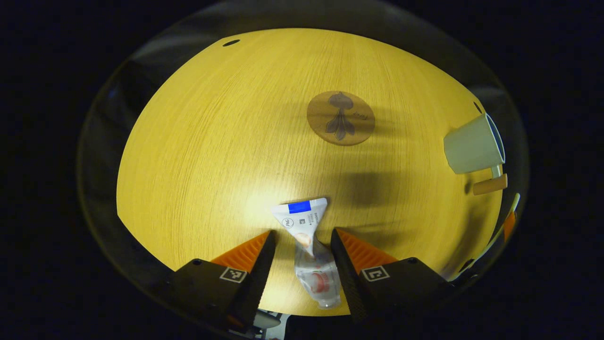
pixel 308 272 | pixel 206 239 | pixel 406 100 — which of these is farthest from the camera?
pixel 406 100

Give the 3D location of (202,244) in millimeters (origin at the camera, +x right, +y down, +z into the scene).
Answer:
(-137, 110, 151)

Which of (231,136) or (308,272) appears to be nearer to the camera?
(308,272)

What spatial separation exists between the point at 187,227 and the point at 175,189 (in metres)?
0.067

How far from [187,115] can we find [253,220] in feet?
0.739

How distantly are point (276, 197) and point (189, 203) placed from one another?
127mm

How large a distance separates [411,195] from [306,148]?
15.5 centimetres

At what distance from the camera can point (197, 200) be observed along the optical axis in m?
0.163

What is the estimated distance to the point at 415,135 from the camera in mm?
174

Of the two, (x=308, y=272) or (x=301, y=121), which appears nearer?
(x=308, y=272)

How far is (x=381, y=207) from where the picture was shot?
0.524 feet

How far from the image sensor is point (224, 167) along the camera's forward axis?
0.561 feet

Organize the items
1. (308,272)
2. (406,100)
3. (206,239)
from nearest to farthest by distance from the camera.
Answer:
(308,272) < (206,239) < (406,100)

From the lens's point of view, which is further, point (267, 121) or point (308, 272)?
point (267, 121)

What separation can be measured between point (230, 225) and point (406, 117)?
299 millimetres

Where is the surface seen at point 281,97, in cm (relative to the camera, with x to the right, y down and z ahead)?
(-3.0, -12.0, 18.4)

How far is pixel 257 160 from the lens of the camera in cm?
17.2

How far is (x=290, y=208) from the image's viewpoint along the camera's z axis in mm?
135

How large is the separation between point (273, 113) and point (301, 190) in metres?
0.117

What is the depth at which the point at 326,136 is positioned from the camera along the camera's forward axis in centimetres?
17.0

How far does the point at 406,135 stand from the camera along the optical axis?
6.82 inches

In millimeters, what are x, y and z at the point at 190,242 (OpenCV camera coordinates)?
(-160, 111, 149)

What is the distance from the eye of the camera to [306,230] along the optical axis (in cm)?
13.3
